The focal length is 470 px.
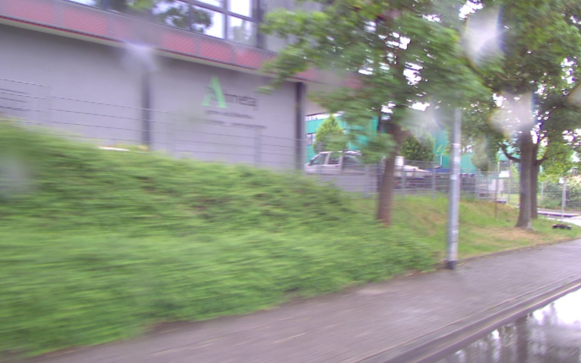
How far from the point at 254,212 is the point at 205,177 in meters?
1.02

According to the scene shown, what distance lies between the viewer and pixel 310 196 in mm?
9928

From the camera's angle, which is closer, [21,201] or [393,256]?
[21,201]

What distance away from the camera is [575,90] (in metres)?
13.8

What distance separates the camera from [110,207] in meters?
5.95

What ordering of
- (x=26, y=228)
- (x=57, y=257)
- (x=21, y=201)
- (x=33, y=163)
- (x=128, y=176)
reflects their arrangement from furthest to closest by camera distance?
(x=128, y=176) → (x=33, y=163) → (x=21, y=201) → (x=26, y=228) → (x=57, y=257)

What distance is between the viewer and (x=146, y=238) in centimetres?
583

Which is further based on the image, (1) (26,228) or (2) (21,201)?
(2) (21,201)

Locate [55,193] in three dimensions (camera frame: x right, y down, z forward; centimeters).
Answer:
(-297, 14, 565)

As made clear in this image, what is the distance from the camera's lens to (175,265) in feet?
16.5

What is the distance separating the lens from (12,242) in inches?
163

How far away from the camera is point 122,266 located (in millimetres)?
4553

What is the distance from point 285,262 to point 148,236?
1826 millimetres

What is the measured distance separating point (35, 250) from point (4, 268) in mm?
497

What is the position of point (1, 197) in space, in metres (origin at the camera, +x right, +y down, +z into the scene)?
(-3.44, 0.18, 5.25)

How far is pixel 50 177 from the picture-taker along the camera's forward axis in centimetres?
574

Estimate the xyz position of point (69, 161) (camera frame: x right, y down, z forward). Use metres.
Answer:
(-3.02, -0.27, 6.13)

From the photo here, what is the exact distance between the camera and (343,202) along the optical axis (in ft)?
35.6

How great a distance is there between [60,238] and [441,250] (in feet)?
27.4

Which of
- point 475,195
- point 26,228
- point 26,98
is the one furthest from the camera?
point 475,195

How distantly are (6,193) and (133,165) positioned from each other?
2016mm

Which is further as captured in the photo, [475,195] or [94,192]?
[475,195]

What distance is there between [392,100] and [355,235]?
6.81 feet
